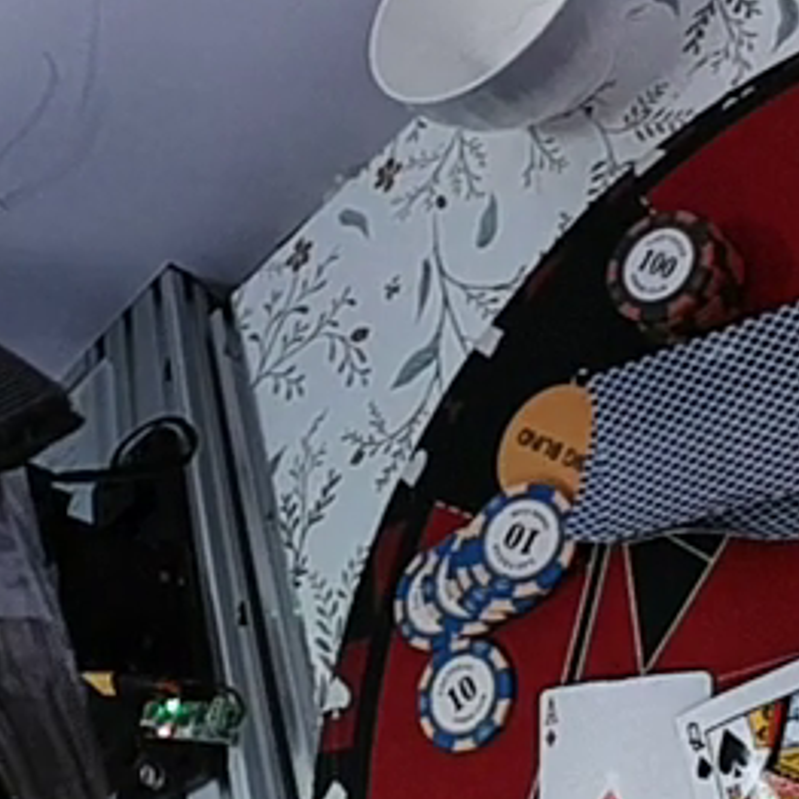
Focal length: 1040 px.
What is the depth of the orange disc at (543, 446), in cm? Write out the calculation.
Physical size ≈ 3.3 cm
Edges: (539, 478), (551, 388)
Size in the image = √((551 - 539)² + (478 - 388)²) = 91 px
Depth = focal length × physical size / size in the image = 1040 × 3.3 / 91 = 37.7 cm
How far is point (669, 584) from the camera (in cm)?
30.4
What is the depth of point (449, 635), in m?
0.354
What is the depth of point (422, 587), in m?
0.368
